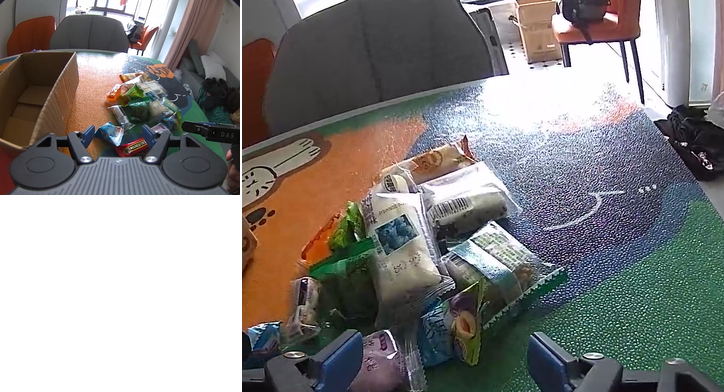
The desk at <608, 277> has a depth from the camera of 24 cm.
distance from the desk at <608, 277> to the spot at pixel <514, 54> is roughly 276 cm
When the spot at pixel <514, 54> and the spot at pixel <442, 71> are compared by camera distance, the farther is the spot at pixel <514, 54>.
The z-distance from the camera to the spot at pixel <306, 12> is 90 cm.
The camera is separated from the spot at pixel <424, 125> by 46 cm.
